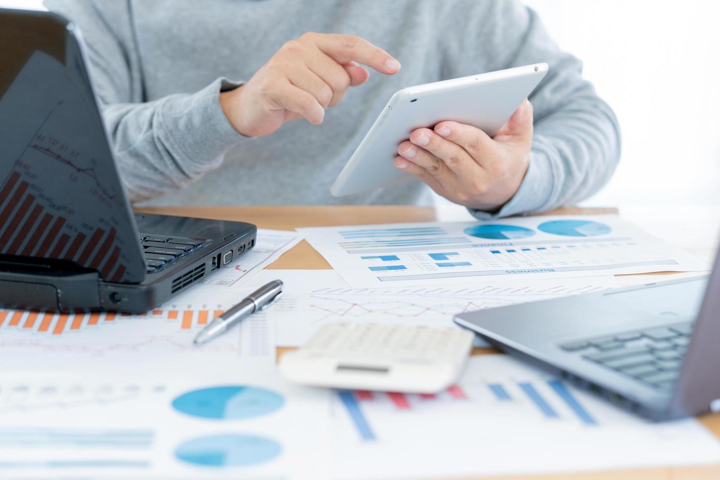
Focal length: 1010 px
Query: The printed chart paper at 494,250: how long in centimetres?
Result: 31.6
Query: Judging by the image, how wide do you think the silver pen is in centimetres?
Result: 0.9
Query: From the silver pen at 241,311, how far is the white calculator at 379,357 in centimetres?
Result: 12.8
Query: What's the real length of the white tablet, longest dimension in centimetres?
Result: 19.7
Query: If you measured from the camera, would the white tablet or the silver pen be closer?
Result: silver pen
